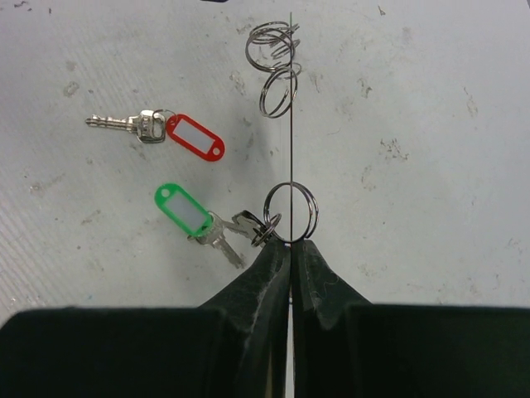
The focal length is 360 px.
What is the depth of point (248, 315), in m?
0.07
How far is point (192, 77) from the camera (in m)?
0.29
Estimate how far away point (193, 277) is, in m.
0.27
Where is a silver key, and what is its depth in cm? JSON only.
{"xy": [142, 123], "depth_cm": 26.4}
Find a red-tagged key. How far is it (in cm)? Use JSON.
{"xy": [189, 133], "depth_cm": 28.1}
